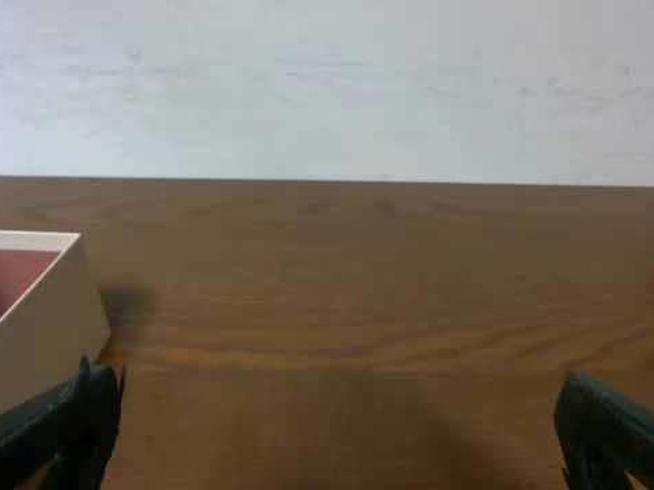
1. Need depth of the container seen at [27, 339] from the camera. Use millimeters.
about 245 millimetres
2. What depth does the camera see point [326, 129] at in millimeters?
about 585 millimetres
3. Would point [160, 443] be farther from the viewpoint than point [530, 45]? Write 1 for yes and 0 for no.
0
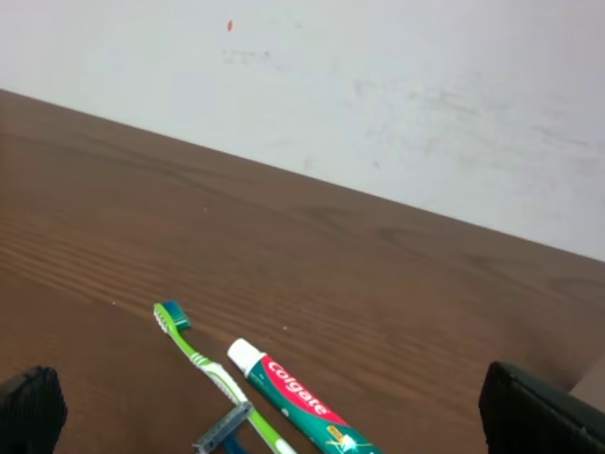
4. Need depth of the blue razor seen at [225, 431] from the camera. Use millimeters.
about 249 millimetres
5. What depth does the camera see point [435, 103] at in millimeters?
about 562 millimetres
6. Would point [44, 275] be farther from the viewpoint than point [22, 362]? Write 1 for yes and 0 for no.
1
